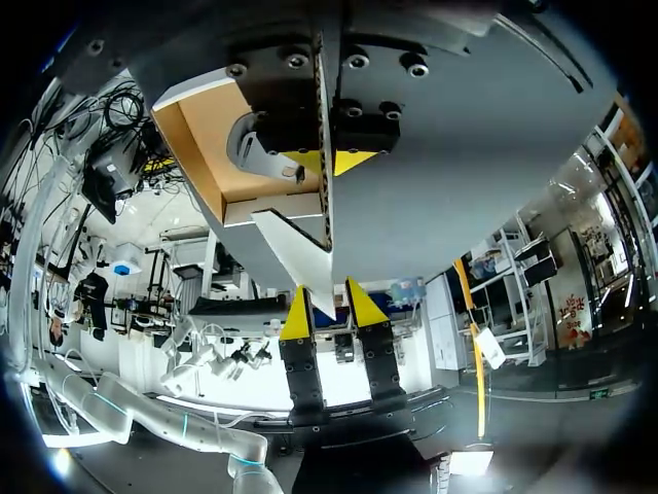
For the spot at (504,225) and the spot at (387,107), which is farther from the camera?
Between the spot at (504,225) and the spot at (387,107), the more distant from the lens is the spot at (504,225).
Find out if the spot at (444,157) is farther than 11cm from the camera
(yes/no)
yes
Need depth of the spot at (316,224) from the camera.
In this image, the depth of the spot at (316,224) is roughly 37cm.
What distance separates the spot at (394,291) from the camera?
Looking through the camera, the spot at (394,291) is about 391cm away.
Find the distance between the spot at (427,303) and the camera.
The photo places the spot at (427,303) at a depth of 423cm.
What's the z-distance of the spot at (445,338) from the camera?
Relative to the camera, the spot at (445,338) sits at a depth of 353cm.
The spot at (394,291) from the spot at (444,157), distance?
The spot at (394,291) and the spot at (444,157) sit about 393cm from each other.
